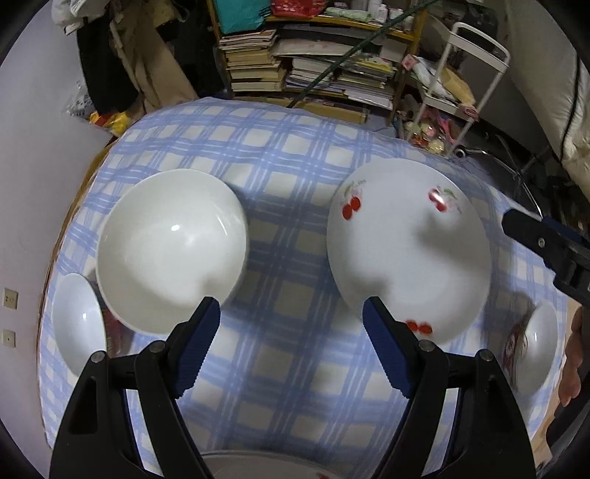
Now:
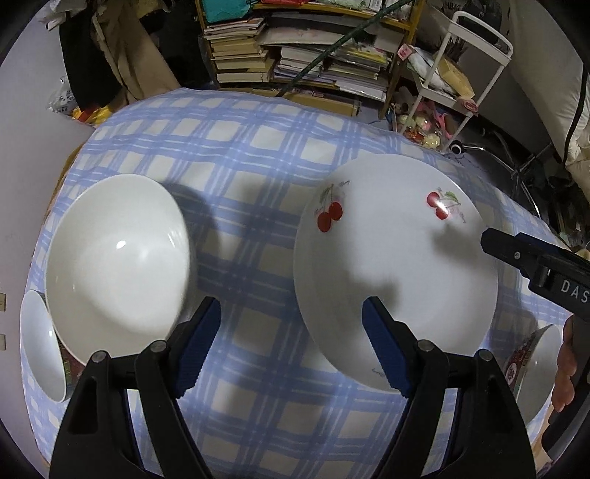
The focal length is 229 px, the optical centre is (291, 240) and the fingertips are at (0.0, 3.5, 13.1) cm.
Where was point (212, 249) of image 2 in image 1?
[254, 234]
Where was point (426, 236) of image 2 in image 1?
[428, 225]
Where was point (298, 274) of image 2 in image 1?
[331, 249]
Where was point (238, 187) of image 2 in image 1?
[273, 184]
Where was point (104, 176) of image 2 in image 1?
[146, 173]
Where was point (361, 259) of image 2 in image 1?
[376, 242]
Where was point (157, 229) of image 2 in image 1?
[208, 216]
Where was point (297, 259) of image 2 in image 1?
[329, 237]
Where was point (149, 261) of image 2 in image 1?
[196, 245]
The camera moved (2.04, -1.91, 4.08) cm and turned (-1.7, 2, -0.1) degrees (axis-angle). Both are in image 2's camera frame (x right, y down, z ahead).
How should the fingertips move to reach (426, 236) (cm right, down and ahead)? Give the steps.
Same point in image 1: (428, 225)
Lens distortion: too large to triangulate
Estimated depth ~ 17.8 cm
Right of the camera ~ 11.9 cm
Down from the camera ~ -0.3 cm
From the fingertips = (right, down, depth) - fingertips = (11.9, -0.3, 17.8) - (0.0, 3.5, 13.1) = (11.9, -3.8, 4.7) cm
Would closing now pinch that exact spot? no
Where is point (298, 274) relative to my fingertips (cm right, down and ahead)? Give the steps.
Same point in image 1: (331, 249)
Lens distortion: small
Without the rotation = (331, 249) rotated by (1.7, -2, 0.1) degrees = (323, 242)
Disparity in y = 242 - 274 = -32 px
Pixels from centre = 242 - 240 = 2 px
Depth = (focal length * move down - pixels from centre * move ahead) / disparity = (229 * (-1.91) - 2 * 4.08) / (-32) = (-437.39 - 8.16) / (-32) = -445.55 / (-32) = 13.9 cm
Right of the camera = (x - centre x) * depth / focal length = (298 - 291) * 13.9 / 229 = 0.4 cm
Down from the camera = (y - centre y) * depth / focal length = (274 - 240) * 13.9 / 229 = 2.1 cm
From the fingertips = (right, down, depth) - fingertips = (0.4, 2.1, 13.9) - (0.0, 3.5, 13.1) = (0.4, -1.4, 0.8) cm
Would closing now pinch that exact spot? maybe
